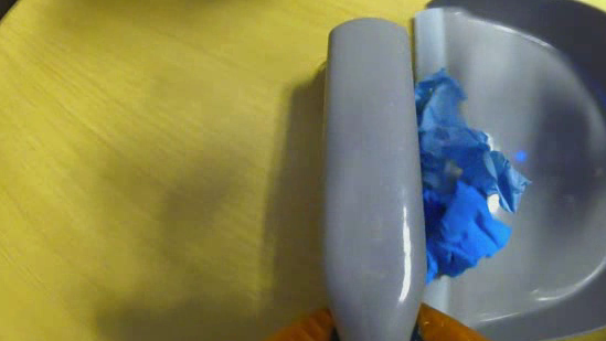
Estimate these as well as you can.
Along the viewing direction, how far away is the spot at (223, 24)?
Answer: roughly 20.8 cm
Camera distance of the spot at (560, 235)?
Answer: roughly 15.4 cm
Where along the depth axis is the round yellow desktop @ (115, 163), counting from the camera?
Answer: roughly 19.9 cm
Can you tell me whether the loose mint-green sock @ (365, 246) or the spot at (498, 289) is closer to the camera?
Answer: No loose mint-green sock in view, so I can't say.
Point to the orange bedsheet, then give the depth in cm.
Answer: This photo doesn't show any orange bedsheet.
